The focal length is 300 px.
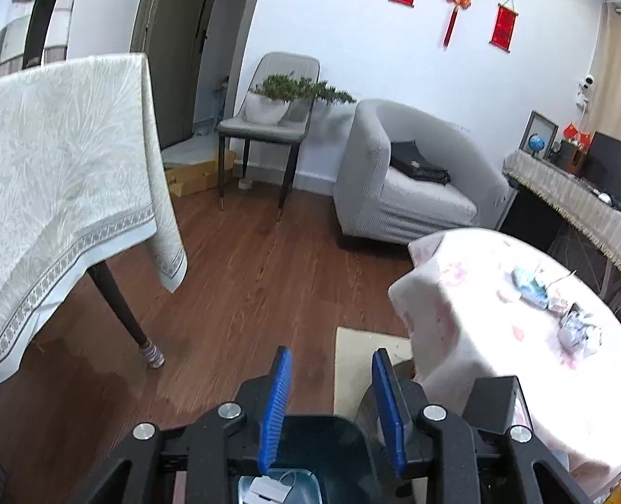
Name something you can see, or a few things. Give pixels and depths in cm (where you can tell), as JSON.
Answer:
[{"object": "cream rug", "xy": [364, 371], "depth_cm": 79.8}, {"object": "grey armchair", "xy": [407, 179], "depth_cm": 121.4}, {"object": "cream cloth", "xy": [46, 179]}, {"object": "bin", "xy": [335, 448], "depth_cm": 43.8}, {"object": "plant", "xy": [272, 107], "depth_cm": 125.1}]

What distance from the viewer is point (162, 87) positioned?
1863 millimetres

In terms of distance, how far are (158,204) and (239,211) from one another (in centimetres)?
101.8

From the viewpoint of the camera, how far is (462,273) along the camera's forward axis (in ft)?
1.137

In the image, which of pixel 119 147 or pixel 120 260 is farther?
pixel 120 260

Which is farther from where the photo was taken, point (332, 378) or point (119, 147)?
point (332, 378)

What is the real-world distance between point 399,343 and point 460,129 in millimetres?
1339

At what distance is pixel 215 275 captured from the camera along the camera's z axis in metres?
1.032

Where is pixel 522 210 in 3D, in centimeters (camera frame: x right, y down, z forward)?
(122.2, -27.8, 139.7)

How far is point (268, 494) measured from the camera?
0.436 m

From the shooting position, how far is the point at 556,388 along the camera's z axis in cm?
20.0

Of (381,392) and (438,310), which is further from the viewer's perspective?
(438,310)

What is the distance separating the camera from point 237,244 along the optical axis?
1.220m

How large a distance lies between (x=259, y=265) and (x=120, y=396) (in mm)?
696

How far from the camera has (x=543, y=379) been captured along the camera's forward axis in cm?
21.0

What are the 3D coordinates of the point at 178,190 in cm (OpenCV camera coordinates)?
(-72.6, -35.1, 148.9)

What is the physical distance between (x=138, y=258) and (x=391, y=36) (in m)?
1.659

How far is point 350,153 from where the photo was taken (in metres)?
1.224
